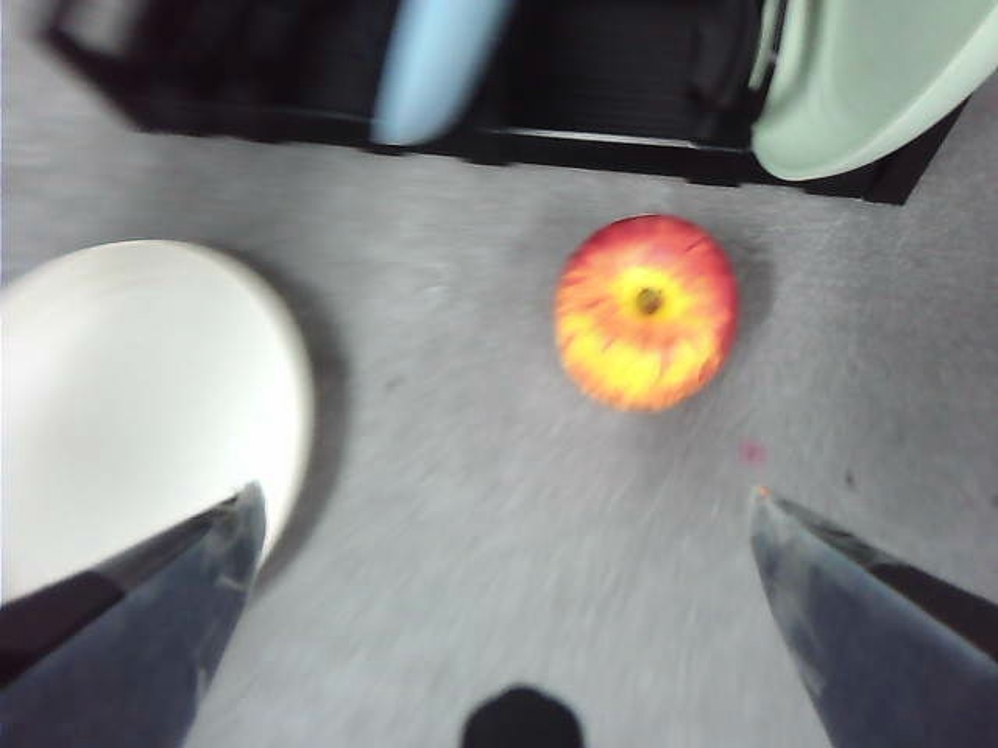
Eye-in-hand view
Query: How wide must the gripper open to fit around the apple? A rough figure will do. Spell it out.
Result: Six centimetres.
